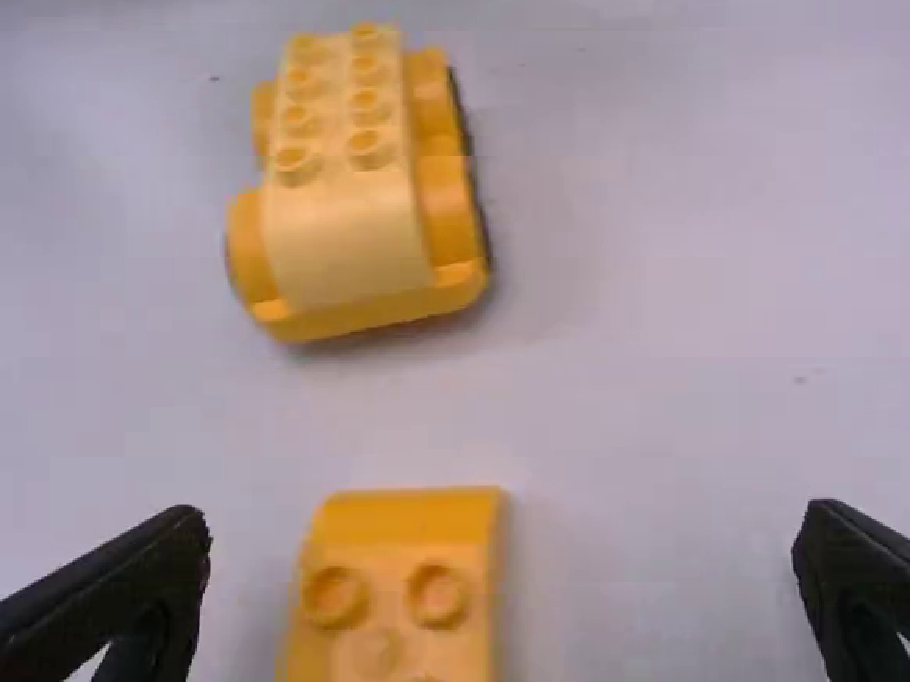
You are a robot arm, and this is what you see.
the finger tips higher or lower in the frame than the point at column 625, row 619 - higher
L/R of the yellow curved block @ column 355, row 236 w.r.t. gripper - left
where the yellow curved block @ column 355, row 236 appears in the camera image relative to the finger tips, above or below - above
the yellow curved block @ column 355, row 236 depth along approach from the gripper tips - 5.5 centimeters
